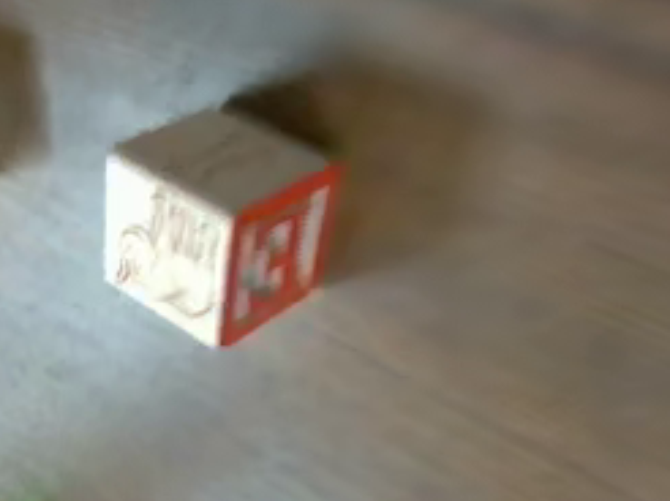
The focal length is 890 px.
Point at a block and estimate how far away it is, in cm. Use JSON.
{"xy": [221, 191], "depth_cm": 14.9}
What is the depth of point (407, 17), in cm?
14.0
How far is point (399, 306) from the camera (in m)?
0.17
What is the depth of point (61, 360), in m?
0.26
